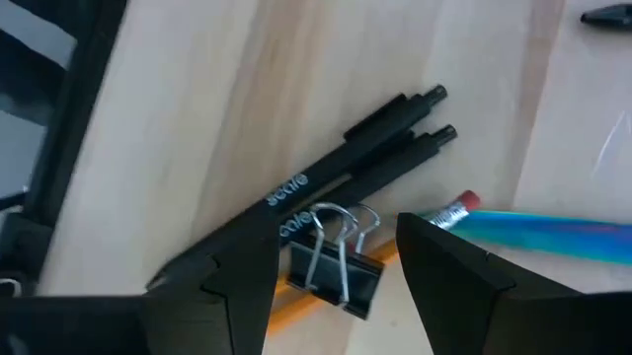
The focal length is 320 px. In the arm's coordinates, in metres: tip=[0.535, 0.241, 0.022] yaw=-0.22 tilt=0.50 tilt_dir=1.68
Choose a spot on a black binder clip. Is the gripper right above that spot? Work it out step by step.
Black binder clip: at (336, 268)
Going straight down, the gripper lands at: (348, 228)
Offset right in the image ≈ -0.004 m
Offset up in the image ≈ -0.013 m
Image right, in the arm's axes = (cos(yaw), sin(yaw)) = (cos(-0.22), sin(-0.22)) = (0.976, -0.218)
Image up, in the arm's axes = (-sin(yaw), cos(yaw)) = (0.218, 0.976)
Move = offset right × image right + offset up × image up = -0.004 × (0.976, -0.218) + (-0.013) × (0.218, 0.976) = (-0.007, -0.012) m
New position = tip + move = (0.535, 0.241) + (-0.007, -0.012) = (0.528, 0.229) m
Length of the move = √((-0.007)² + (-0.012)²) = 0.014 m
Lined up (within 0.02 m)? 0.014 < 0.02, so yes
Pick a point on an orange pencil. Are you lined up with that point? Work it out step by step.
Orange pencil: at (456, 205)
Going straight down, the gripper lands at: (348, 228)
Offset right in the image ≈ 0.040 m
Offset up in the image ≈ 0.009 m
Image right, in the arm's axes = (cos(yaw), sin(yaw)) = (cos(-0.22), sin(-0.22)) = (0.976, -0.218)
Image up, in the arm's axes = (-sin(yaw), cos(yaw)) = (0.218, 0.976)
Move = offset right × image right + offset up × image up = 0.040 × (0.976, -0.218) + 0.009 × (0.218, 0.976) = (0.041, 0.000) m
New position = tip + move = (0.535, 0.241) + (0.041, 0.000) = (0.576, 0.241) m
Length of the move = √(0.041² + 0.000²) = 0.041 m
Lined up (within 0.02 m)? 0.041 ≥ 0.02, so no
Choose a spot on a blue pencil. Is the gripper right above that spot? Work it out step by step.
Blue pencil: at (553, 237)
Going straight down, the gripper lands at: (348, 228)
Offset right in the image ≈ 0.073 m
Offset up in the image ≈ -0.003 m
Image right, in the arm's axes = (cos(yaw), sin(yaw)) = (cos(-0.22), sin(-0.22)) = (0.976, -0.218)
Image up, in the arm's axes = (-sin(yaw), cos(yaw)) = (0.218, 0.976)
Move = offset right × image right + offset up × image up = 0.073 × (0.976, -0.218) + (-0.003) × (0.218, 0.976) = (0.071, -0.019) m
New position = tip + move = (0.535, 0.241) + (0.071, -0.019) = (0.606, 0.222) m
Length of the move = √(0.071² + (-0.019)²) = 0.073 m
Lined up (within 0.02 m)? 0.073 ≥ 0.02, so no
